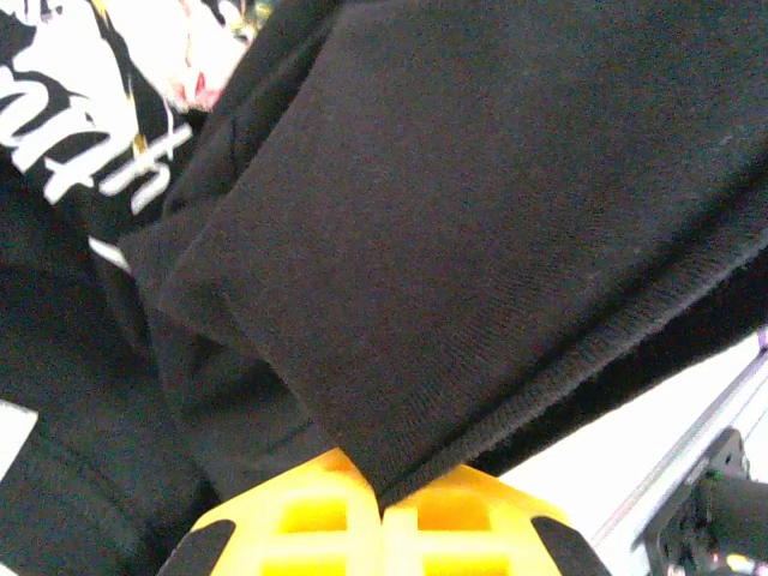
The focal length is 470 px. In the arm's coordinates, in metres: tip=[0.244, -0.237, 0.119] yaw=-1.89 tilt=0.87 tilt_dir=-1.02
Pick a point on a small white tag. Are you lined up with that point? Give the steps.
Small white tag: pixel (22, 417)
Spot straight below the gripper: (217, 426)
Gap right in the picture ~ -0.057 m
Gap up in the picture ~ 0.006 m
Picture right, in the arm's axes = (cos(yaw), sin(yaw)) = (cos(-1.89), sin(-1.89)) = (-0.314, -0.949)
Picture up, in the arm's axes = (-sin(yaw), cos(yaw)) = (0.949, -0.314)
Move = gap right * picture right + gap up * picture up = -0.057 * (-0.314, -0.949) + 0.006 * (0.949, -0.314) = (0.024, 0.052) m
Goal = tip + move = (0.244, -0.237) + (0.024, 0.052) = (0.268, -0.185) m
Length of the move = sqrt(0.024**2 + 0.052**2) = 0.057 m
Lined up (within 0.02 m)? 0.057 >= 0.02, so no
